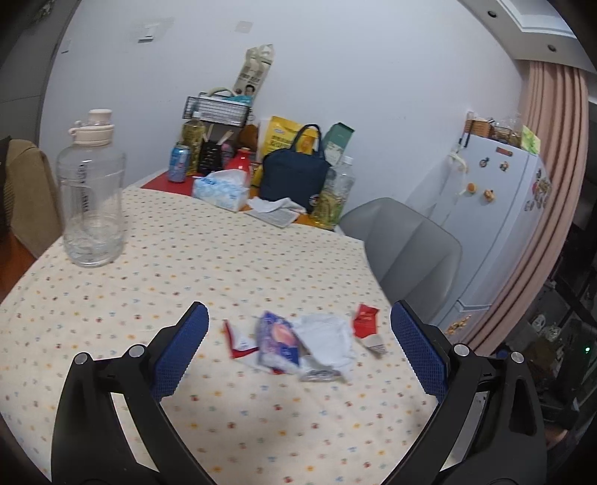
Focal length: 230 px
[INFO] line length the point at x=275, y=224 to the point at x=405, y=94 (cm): 97.8
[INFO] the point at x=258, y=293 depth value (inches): 14.0
